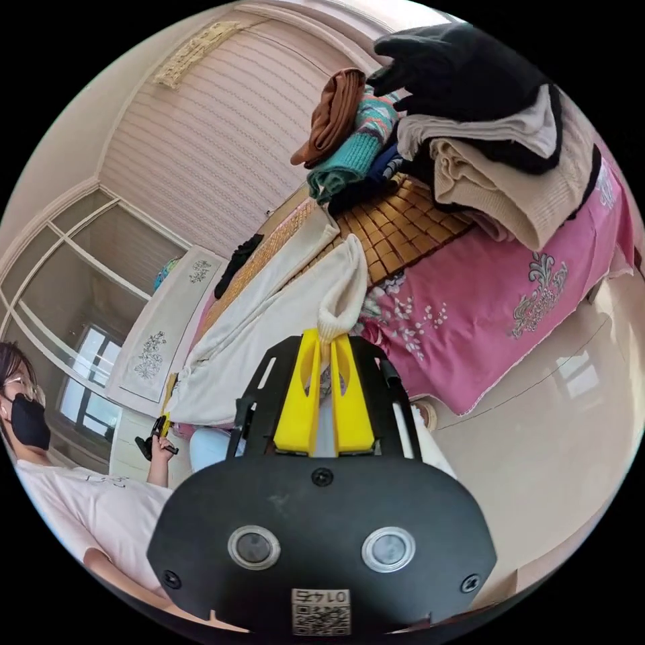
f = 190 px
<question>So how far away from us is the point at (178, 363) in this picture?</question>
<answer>116.9 cm</answer>
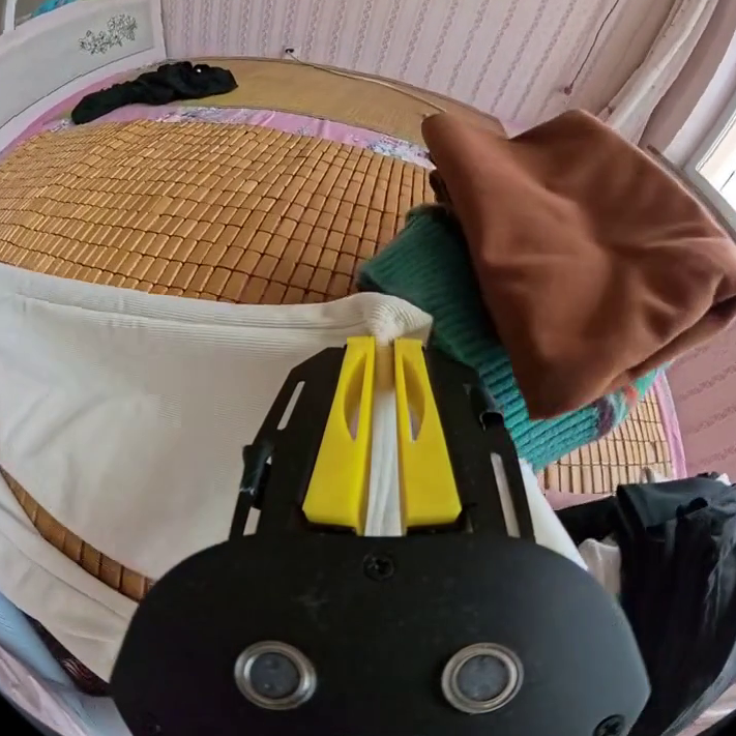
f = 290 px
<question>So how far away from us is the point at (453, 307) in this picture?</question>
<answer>17.4 cm</answer>
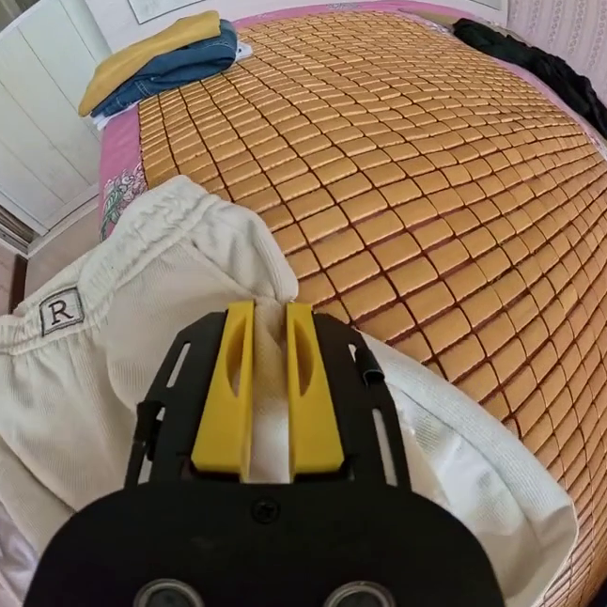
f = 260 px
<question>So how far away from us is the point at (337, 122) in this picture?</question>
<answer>25.0 cm</answer>
